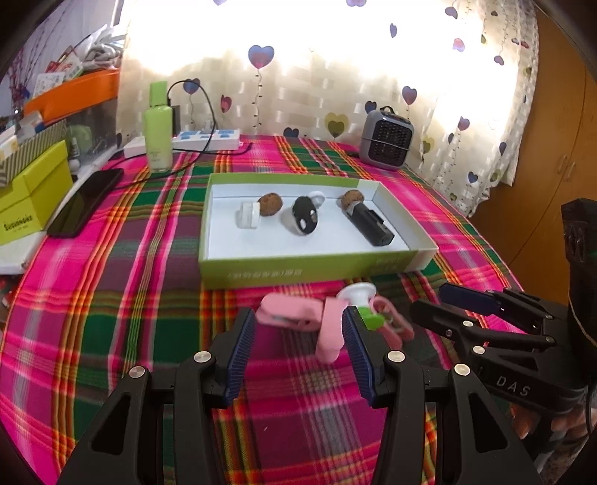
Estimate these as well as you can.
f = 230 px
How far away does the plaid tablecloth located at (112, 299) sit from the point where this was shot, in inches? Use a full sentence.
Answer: Looking through the camera, the plaid tablecloth located at (112, 299) is about 5.9in away.
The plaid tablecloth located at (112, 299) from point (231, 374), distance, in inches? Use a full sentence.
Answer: Point (231, 374) lies at a distance from the plaid tablecloth located at (112, 299) of about 6.2in.
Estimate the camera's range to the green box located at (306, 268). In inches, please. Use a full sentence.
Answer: The green box located at (306, 268) is at a depth of 7.4in.
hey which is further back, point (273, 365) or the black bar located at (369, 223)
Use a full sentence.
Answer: Between point (273, 365) and the black bar located at (369, 223), the greater distance from the camera belongs to the black bar located at (369, 223).
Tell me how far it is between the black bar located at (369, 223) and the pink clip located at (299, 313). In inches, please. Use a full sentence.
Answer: Between the black bar located at (369, 223) and the pink clip located at (299, 313), the distance is 6.1in.
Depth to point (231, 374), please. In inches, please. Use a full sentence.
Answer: Along the camera's viewing axis, point (231, 374) is 2.8in out.
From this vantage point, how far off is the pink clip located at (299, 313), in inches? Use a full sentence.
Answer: The estimated depth of the pink clip located at (299, 313) from the camera is 6.2in.
